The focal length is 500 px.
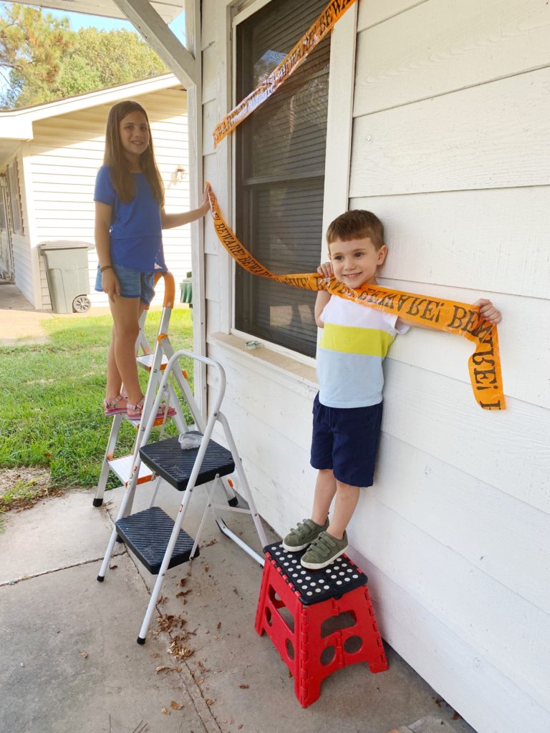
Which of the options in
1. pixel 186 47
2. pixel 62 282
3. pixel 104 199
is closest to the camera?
pixel 104 199

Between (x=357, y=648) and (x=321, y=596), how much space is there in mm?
418

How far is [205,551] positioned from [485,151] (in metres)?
2.11

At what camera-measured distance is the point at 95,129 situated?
8.26 m

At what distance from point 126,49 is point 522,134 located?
126 feet

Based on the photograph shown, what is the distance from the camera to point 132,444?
3.59 meters

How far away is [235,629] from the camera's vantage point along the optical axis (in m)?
2.03

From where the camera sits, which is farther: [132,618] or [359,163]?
[132,618]

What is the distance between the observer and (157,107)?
845 centimetres

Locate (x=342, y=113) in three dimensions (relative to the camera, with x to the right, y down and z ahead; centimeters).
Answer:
(24, -89, 177)

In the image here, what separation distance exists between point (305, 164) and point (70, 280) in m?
7.00

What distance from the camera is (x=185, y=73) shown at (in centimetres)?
280

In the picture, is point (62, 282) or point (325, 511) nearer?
point (325, 511)

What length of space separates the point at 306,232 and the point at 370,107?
681mm

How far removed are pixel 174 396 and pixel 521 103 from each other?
1.90 metres

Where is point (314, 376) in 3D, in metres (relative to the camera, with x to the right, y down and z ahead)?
(0.17, 0.04, 2.13)

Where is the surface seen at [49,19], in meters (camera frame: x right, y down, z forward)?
(-12.36, -18.98, 27.34)

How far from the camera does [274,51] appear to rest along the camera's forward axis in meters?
2.34

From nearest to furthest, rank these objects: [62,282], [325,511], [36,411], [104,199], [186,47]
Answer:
[325,511]
[104,199]
[186,47]
[36,411]
[62,282]

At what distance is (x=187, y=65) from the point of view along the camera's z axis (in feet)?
9.13

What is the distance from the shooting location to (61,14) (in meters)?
27.5

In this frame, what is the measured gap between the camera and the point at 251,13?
7.76ft

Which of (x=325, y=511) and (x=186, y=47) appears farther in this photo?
(x=186, y=47)
